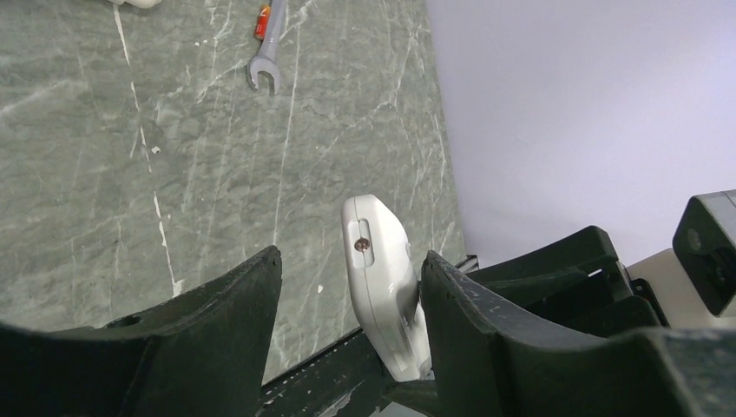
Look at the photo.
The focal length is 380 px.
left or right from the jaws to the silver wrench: Left
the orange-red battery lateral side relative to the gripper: Left
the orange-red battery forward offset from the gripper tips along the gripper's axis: 14.3 inches
